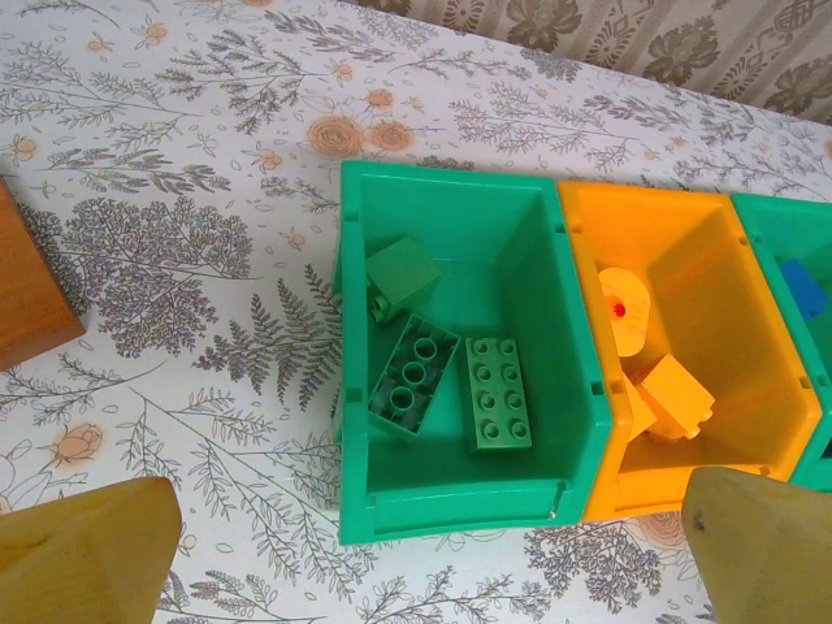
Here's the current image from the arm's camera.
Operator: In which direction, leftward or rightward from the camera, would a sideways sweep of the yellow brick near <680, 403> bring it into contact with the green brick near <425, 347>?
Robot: leftward
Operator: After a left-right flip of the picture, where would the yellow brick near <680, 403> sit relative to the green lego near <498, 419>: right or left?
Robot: left
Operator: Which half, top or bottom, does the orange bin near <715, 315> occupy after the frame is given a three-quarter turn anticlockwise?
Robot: bottom
